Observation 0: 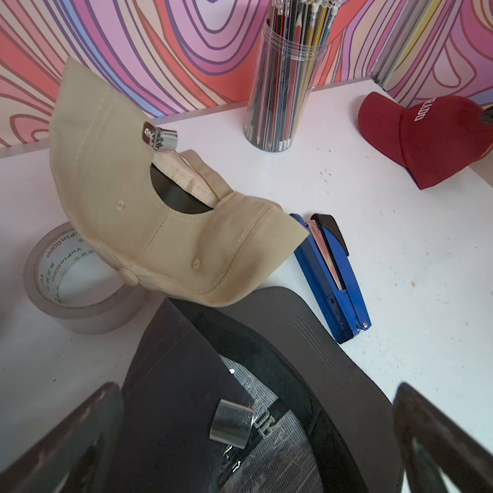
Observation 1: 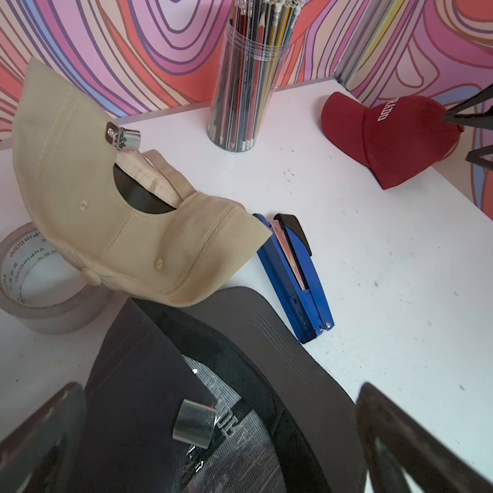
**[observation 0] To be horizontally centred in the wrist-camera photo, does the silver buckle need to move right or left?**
right

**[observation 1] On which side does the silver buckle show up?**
left

